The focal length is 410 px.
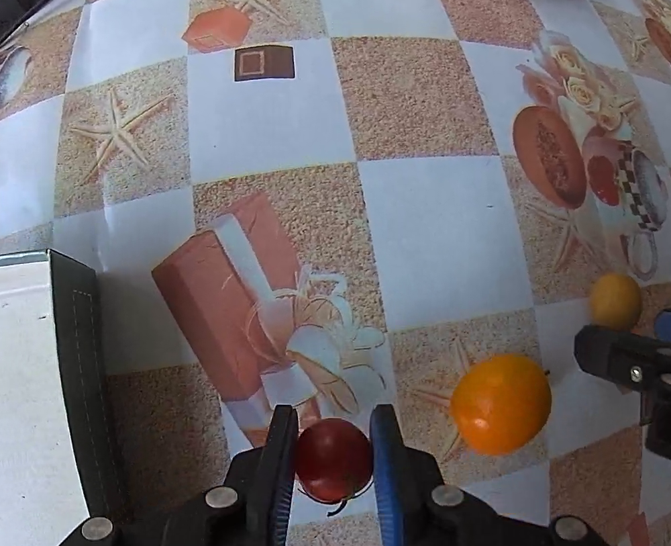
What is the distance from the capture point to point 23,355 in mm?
126

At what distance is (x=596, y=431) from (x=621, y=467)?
0.030 metres

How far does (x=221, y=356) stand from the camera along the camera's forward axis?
138mm

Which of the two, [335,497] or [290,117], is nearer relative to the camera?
[335,497]

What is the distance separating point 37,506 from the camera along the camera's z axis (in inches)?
4.53

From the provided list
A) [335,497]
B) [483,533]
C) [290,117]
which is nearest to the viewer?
[483,533]

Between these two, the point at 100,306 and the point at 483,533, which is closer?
the point at 483,533

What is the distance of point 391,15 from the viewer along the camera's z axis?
0.172 m

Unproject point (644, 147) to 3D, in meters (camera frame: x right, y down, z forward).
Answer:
(0.174, -0.077, 0.179)

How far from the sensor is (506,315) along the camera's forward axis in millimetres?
152

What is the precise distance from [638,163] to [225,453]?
0.802 ft

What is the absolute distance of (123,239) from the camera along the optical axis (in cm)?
14.2

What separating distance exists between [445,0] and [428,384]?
0.191 m

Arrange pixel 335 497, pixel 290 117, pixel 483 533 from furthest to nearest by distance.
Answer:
pixel 290 117
pixel 335 497
pixel 483 533

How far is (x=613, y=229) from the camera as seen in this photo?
0.166 metres

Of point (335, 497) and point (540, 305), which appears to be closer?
point (335, 497)

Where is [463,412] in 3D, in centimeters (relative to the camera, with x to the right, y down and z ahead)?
(4.2, 4.5, 12.4)

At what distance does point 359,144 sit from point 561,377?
0.126 m

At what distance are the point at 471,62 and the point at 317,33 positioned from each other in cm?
7.3

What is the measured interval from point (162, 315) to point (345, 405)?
73 mm

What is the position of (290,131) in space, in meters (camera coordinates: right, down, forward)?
(-0.017, -0.055, 0.155)

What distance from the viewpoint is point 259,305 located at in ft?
0.468

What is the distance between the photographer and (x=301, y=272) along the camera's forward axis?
0.146 meters
